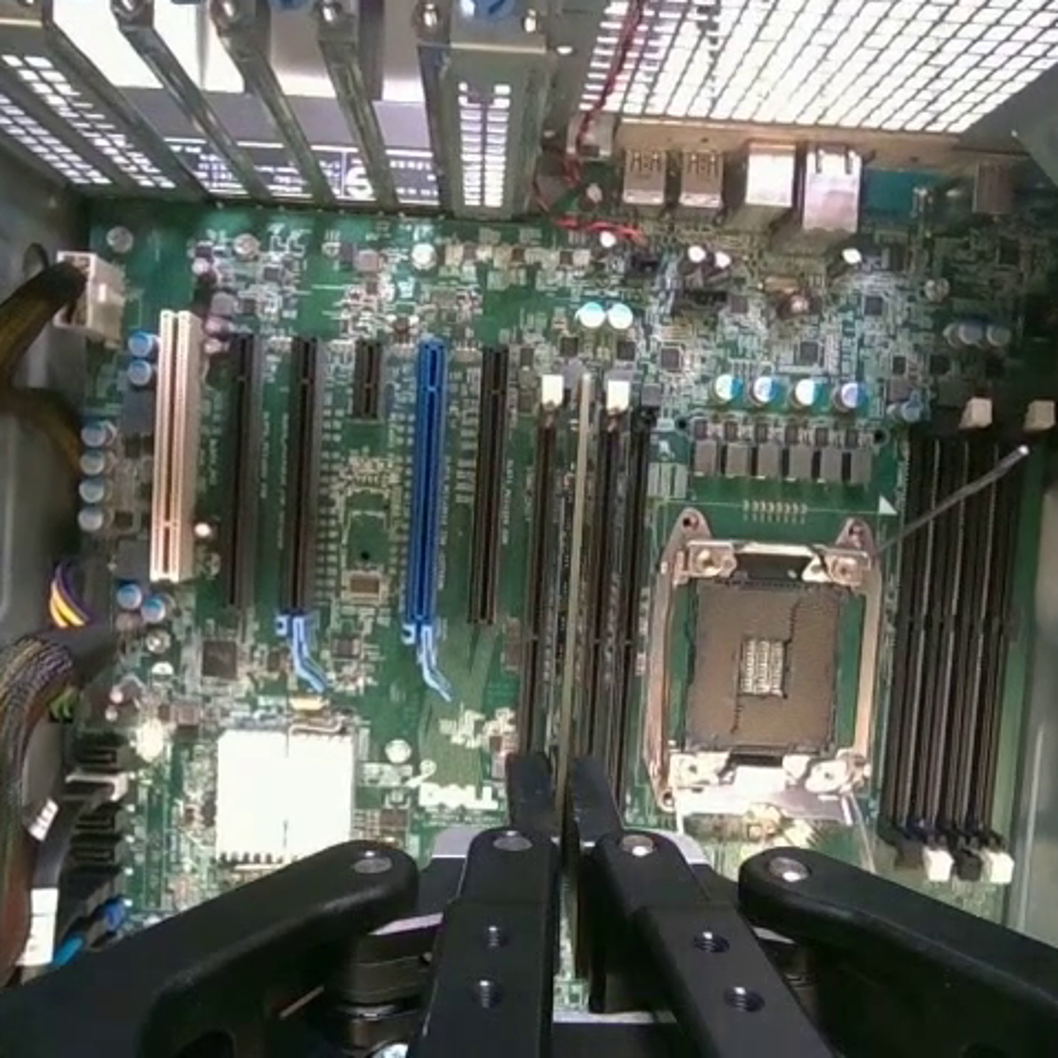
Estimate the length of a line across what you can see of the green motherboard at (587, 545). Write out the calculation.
Real size ≈ 26.3 cm
Edges: (84, 548), (880, 544)
Size in the image = √((880 - 84)² + (548 - 544)²) = 796 px
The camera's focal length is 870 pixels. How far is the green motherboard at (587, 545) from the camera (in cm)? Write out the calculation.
Depth = focal length · real size / size in the image = 870 · 26.3 / 796 = 28.7 cm
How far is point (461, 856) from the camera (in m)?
0.11
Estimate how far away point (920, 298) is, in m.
0.28
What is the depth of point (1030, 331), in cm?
28.6
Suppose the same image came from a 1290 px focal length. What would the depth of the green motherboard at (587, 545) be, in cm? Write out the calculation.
Depth = focal length · real size / size in the image = 1290 · 26.3 / 796 = 42.6 cm
